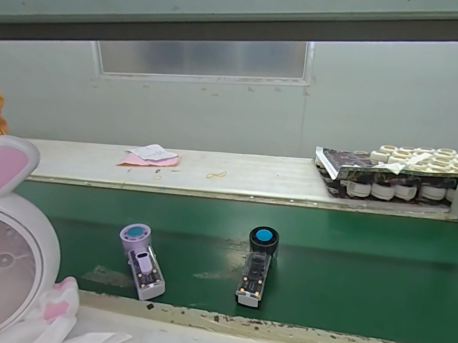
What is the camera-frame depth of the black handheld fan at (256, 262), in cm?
51.3
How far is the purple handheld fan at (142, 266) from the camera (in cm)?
52.2
